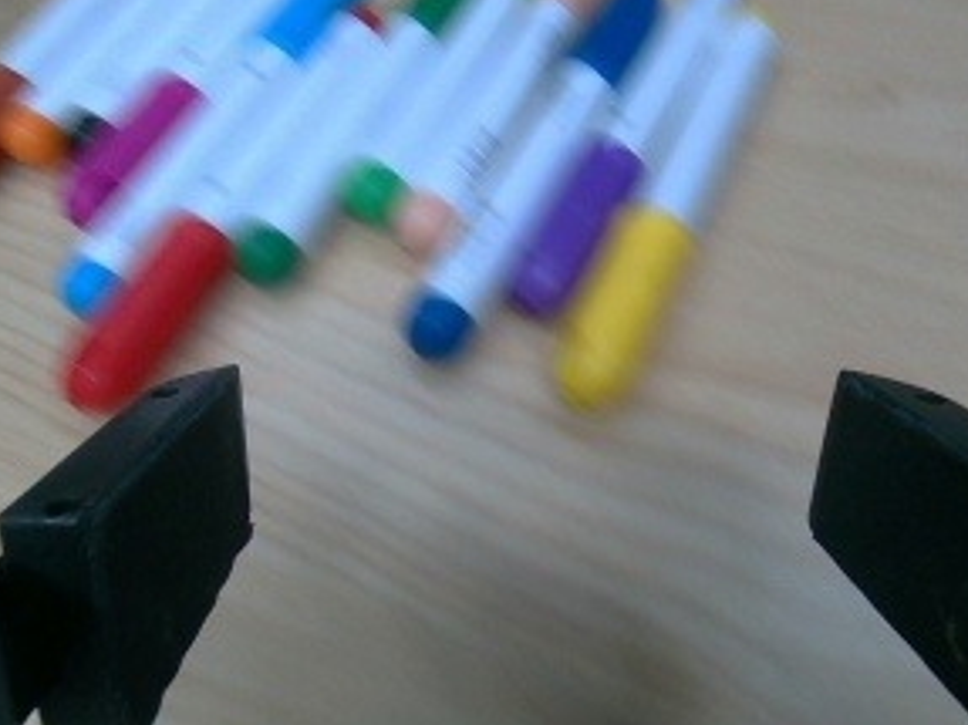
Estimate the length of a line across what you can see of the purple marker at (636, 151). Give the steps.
Physical size ~ 1.4 cm
Opposite edges: (605, 132), (657, 164)
Apparent size = sqrt((657 - 605)**2 + (164 - 132)**2) = 61 px
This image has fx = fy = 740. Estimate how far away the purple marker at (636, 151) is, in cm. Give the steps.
Distance = focal length * physical size / apparent size = 740 * 1.4 / 61 = 17.0 cm
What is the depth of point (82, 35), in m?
0.21
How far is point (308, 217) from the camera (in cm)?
16.8
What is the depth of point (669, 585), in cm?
13.2
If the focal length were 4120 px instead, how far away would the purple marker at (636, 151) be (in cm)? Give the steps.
Distance = focal length * physical size / apparent size = 4120 * 1.4 / 61 = 94.6 cm
